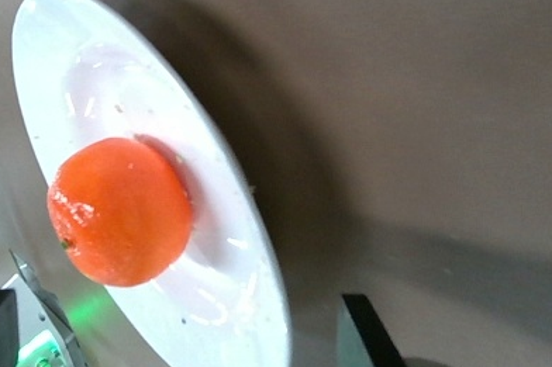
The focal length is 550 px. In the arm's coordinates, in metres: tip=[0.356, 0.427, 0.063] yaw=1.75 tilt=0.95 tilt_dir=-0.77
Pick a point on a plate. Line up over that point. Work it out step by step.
Plate: pixel (92, 82)
Where the gripper would land: (262, 245)
Error right in the picture ≈ -0.146 m
Error up in the picture ≈ -0.012 m (measured parallel to the ground, though from here the point appears above the landing spot)
Picture right, in the arm's axes = (cos(yaw), sin(yaw)) = (cos(1.75), sin(1.75)) = (-0.178, 0.984)
Picture up, in the arm's axes = (-sin(yaw), cos(yaw)) = (-0.984, -0.178)
Move = error right × picture right + error up × picture up = -0.146 × (-0.178, 0.984) + (-0.012) × (-0.984, -0.178) = (0.038, -0.142) m
New position = tip + move = (0.356, 0.427) + (0.038, -0.142) = (0.394, 0.285) m
Distance to move = √(0.038² + (-0.142)²) = 0.147 m
Lined up to begin with (within 0.02 m)? 0.147 ≥ 0.02, so no
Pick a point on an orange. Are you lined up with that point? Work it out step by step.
Orange: pixel (117, 198)
Where the gripper would land: (262, 245)
Error right in the picture ≈ -0.078 m
Error up in the picture ≈ -0.028 m (measured parallel to the ground, though from here the point appears above the landing spot)
Picture right, in the arm's axes = (cos(yaw), sin(yaw)) = (cos(1.75), sin(1.75)) = (-0.178, 0.984)
Picture up, in the arm's axes = (-sin(yaw), cos(yaw)) = (-0.984, -0.178)
Move = error right × picture right + error up × picture up = -0.078 × (-0.178, 0.984) + (-0.028) × (-0.984, -0.178) = (0.041, -0.072) m
New position = tip + move = (0.356, 0.427) + (0.041, -0.072) = (0.397, 0.355) m
Distance to move = √(0.041² + (-0.072)²) = 0.083 m
Lined up (within 0.02 m)? 0.083 ≥ 0.02, so no
